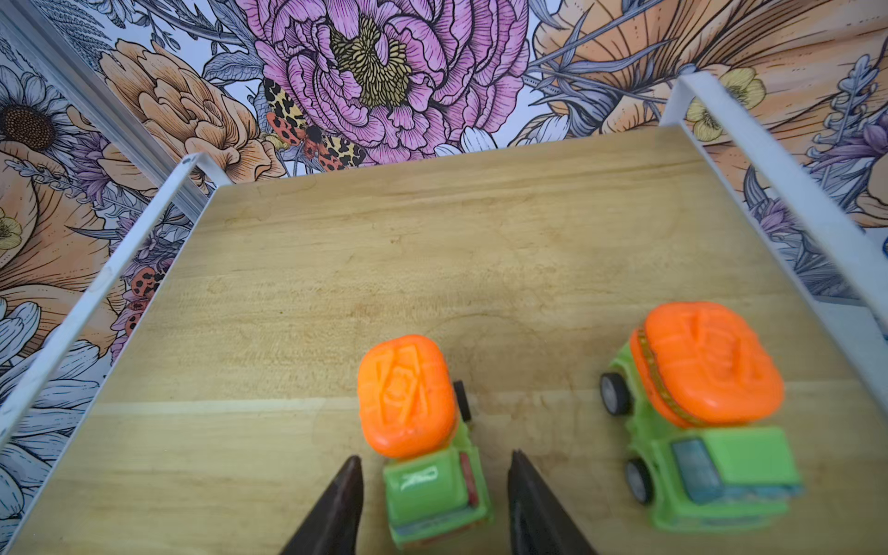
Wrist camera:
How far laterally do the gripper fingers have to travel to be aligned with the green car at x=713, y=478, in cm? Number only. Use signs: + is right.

+6.2

